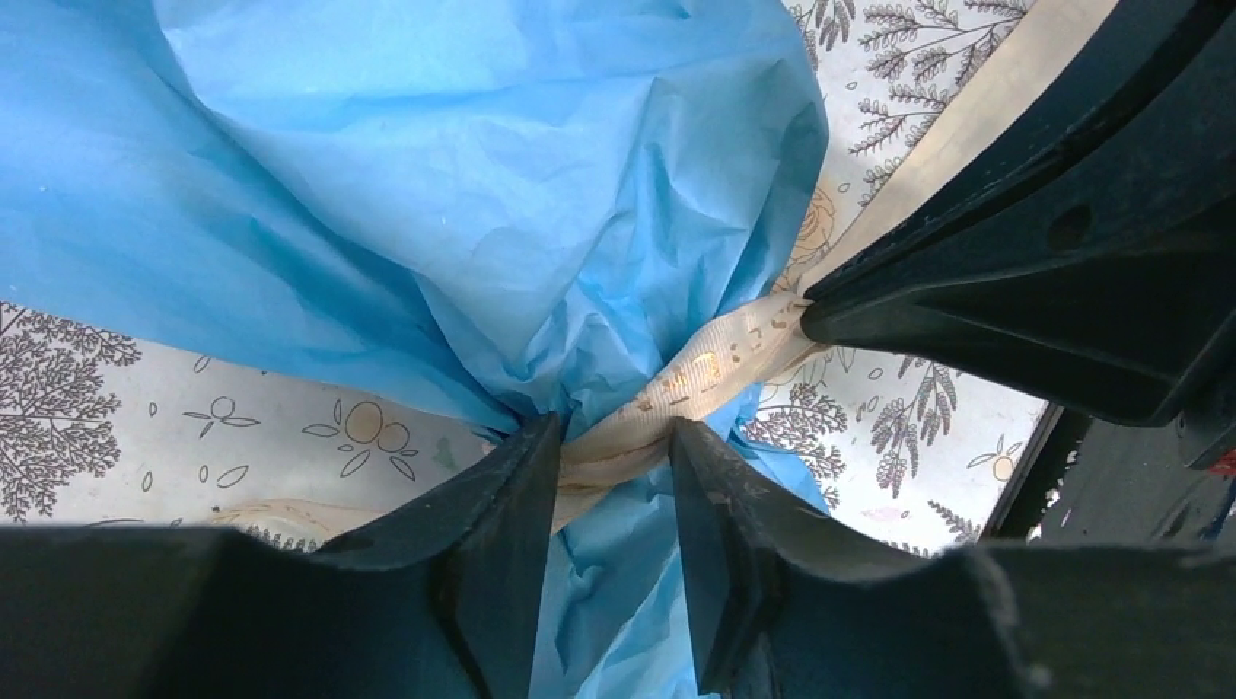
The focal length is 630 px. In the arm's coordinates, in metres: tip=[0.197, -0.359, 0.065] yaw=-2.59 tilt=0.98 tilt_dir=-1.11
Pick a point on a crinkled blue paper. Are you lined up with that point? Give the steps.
Crinkled blue paper: pixel (430, 203)
Spot straight below the gripper: (611, 435)
Gap right in the image ≈ -0.038 m
Gap up in the image ≈ 0.043 m
Image right, in the arm's axes = (cos(yaw), sin(yaw)) = (cos(-2.59), sin(-2.59)) = (-0.852, -0.524)
Image up, in the arm's axes = (-sin(yaw), cos(yaw)) = (0.524, -0.852)
Move = gap right × image right + gap up × image up = -0.038 × (-0.852, -0.524) + 0.043 × (0.524, -0.852) = (0.055, -0.017) m
Target = tip + move = (0.197, -0.359) + (0.055, -0.017) = (0.252, -0.376) m
Distance to move = √(0.055² + (-0.017)²) = 0.058 m
Lined up (within 0.02 m)? 0.058 ≥ 0.02, so no
